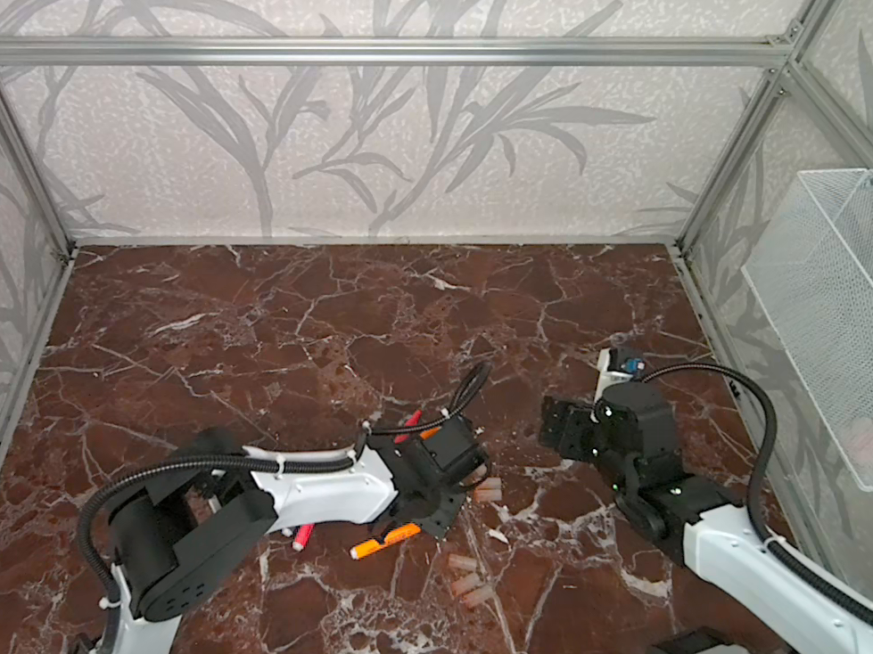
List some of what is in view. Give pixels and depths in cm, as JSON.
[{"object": "translucent pen cap lowest", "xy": [469, 585], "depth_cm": 83.9}]
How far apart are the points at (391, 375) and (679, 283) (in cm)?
56.9
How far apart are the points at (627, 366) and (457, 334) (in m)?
0.375
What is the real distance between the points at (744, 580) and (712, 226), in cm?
83.8
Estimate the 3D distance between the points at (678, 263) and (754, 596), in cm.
82.5
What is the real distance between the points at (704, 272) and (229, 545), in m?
1.114
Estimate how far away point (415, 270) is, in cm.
120.0
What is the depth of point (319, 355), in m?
1.080
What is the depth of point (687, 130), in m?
1.104
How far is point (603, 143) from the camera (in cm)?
112.6
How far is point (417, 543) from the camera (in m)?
0.882
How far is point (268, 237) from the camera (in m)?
1.283
